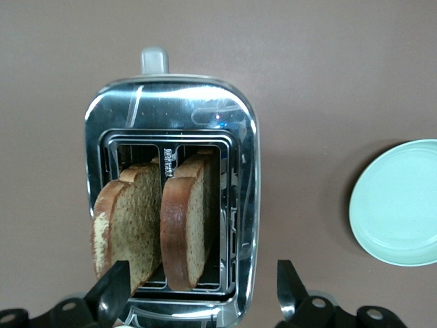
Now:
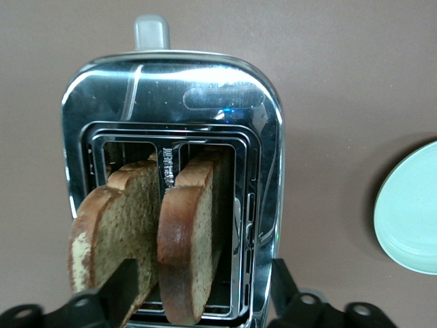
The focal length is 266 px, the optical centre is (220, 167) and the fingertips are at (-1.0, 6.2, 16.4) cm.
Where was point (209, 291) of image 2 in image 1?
[202, 269]
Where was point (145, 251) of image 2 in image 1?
[149, 236]
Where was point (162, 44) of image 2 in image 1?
[163, 70]
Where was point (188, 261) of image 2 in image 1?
[184, 233]
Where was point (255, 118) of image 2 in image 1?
[234, 124]
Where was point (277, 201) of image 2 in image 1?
[255, 190]
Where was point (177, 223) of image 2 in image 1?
[175, 203]
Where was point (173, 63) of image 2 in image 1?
[172, 84]
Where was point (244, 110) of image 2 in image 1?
[226, 118]
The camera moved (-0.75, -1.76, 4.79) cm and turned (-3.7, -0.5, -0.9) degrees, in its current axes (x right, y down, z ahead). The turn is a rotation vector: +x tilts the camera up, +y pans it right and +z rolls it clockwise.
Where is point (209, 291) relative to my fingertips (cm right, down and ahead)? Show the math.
Match in image 1: (202, 269)
Lens distortion: small
Without the rotation = (202, 269) rotated by (3.7, 0.5, 0.9) degrees = (203, 249)
Disparity in y = 249 - 291 = -42 px
Pixels from centre = 249 - 167 = 82 px
Depth = (focal length * move down - pixels from centre * move ahead) / disparity = (266 * (-1.76) - 82 * 4.79) / (-42) = (-468.16 - 392.78) / (-42) = -860.94 / (-42) = 20.5 cm
Right of the camera ~ -0.8 cm
Down from the camera ~ 9.7 cm
Offset = (right, down, depth) - fingertips = (-0.8, 9.7, 20.5) - (-1.0, 6.2, 16.4) = (0.2, 3.5, 4.1) cm
Between the fingers? no
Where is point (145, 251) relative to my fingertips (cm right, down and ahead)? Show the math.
Match in image 1: (149, 236)
Lens distortion: small
Without the rotation = (149, 236) rotated by (3.7, 0.5, 0.9) degrees = (152, 217)
Disparity in y = 217 - 251 = -34 px
Pixels from centre = 217 - 167 = 50 px
Depth = (focal length * move down - pixels from centre * move ahead) / disparity = (266 * (-1.76) - 50 * 4.79) / (-34) = (-468.16 - 239.5) / (-34) = -707.66 / (-34) = 20.8 cm
Right of the camera = (x - centre x) * depth / focal length = (145 - 220) * 20.8 / 266 = -5.9 cm
Down from the camera = (y - centre y) * depth / focal length = (251 - 167) * 20.8 / 266 = 6.6 cm
Offset = (right, down, depth) - fingertips = (-5.9, 6.6, 20.8) - (-1.0, 6.2, 16.4) = (-4.9, 0.4, 4.4) cm
Between the fingers? no
